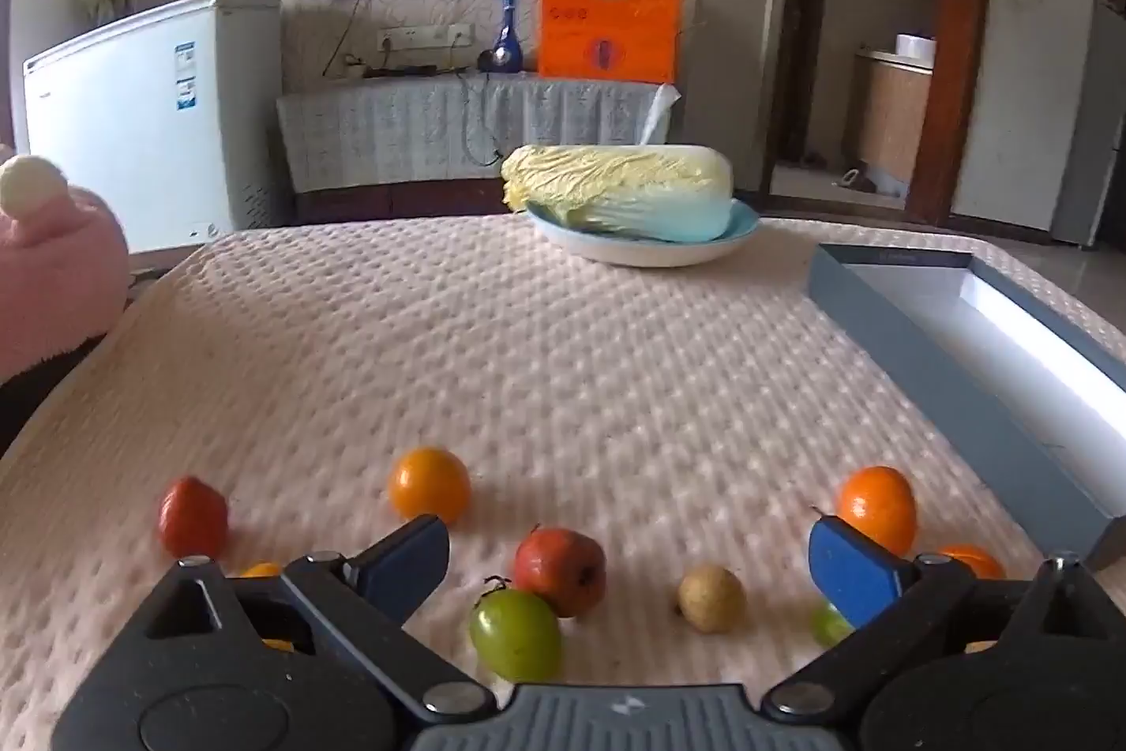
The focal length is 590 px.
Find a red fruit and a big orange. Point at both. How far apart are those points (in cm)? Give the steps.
Red fruit: pixel (559, 565), depth ≈ 18.2 cm
Big orange: pixel (875, 501), depth ≈ 20.4 cm
Offset across the image ≈ 11.5 cm
Depth offset = 20.4 − 18.2 = 2.2 cm
Distance = √(offset across the image² + depth offset²) = √(11.5² + 2.2²) = 11.7 cm
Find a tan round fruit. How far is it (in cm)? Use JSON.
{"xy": [712, 597], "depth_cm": 18.3}
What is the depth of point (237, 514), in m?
0.209
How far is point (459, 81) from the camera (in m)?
1.506
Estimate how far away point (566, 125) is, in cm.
162.5
